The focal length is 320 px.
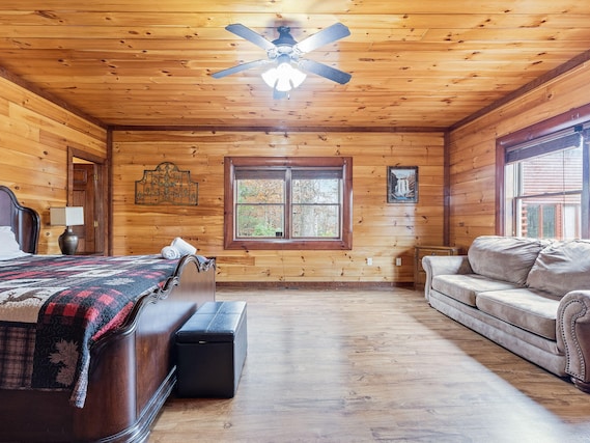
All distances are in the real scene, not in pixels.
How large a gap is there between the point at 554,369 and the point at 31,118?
17.5ft

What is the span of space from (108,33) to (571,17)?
3.55 m

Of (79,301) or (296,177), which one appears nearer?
(79,301)

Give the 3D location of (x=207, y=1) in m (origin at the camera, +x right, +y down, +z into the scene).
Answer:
(-0.60, -1.52, 2.15)

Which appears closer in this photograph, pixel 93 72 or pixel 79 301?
pixel 79 301

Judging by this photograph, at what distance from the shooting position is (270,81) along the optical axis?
8.69ft

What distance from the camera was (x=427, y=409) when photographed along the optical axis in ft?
6.18

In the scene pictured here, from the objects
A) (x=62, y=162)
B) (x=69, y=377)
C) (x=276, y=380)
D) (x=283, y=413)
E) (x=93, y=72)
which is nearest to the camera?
(x=69, y=377)

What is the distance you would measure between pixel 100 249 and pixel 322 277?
3477mm

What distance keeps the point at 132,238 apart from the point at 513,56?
528 cm

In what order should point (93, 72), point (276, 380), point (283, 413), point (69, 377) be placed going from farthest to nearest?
point (93, 72)
point (276, 380)
point (283, 413)
point (69, 377)

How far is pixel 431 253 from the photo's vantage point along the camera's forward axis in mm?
4758

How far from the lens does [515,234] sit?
4.05 meters

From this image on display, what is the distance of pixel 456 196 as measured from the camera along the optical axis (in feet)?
16.4

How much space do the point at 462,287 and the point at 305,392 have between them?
214 centimetres

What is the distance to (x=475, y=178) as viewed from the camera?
4581mm

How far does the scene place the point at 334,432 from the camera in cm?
167

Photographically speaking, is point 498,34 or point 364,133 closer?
point 498,34

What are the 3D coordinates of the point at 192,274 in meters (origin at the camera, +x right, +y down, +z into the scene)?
(-0.82, 0.42, 2.48)

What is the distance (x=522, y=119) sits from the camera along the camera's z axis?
3.77 metres

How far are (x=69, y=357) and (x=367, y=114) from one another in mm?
4307

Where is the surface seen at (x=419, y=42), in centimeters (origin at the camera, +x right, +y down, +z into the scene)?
(105, -151, 271)

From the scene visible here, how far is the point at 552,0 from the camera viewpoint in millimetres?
2243
